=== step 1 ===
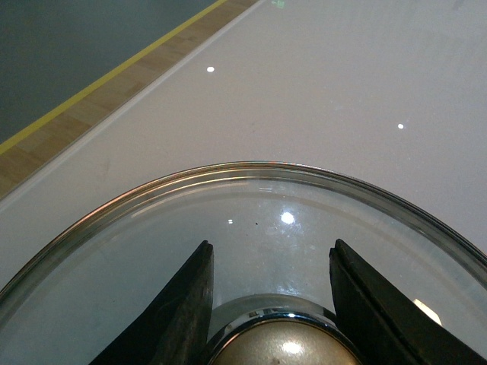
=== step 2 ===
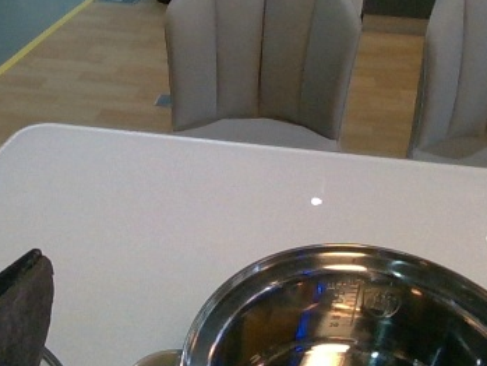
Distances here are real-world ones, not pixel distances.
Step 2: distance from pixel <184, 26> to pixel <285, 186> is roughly 0.737 m
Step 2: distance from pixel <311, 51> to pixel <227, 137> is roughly 0.307 m
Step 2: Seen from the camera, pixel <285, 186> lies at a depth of 0.754 m.
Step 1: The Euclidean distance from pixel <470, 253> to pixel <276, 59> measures 0.197 m.
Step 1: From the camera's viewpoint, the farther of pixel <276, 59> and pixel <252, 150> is pixel <276, 59>.
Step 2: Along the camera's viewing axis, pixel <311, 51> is 1.401 m out.
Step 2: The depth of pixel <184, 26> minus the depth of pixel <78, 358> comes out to 0.840 m.
